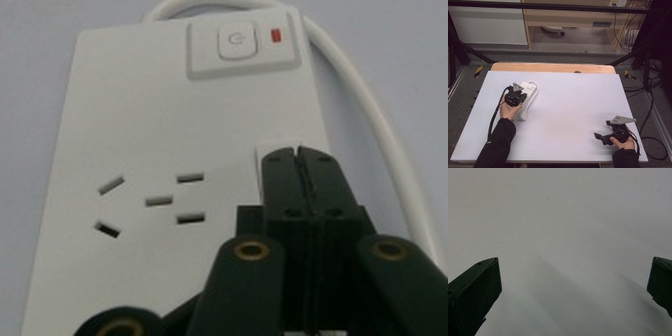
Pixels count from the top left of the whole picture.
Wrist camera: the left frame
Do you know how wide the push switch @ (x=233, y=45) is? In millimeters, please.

13

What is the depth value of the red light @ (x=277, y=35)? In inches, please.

5.8

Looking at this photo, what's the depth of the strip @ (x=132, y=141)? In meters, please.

0.131

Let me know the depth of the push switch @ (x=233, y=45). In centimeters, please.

14.4

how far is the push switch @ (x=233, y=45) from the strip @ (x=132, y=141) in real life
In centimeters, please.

4.8

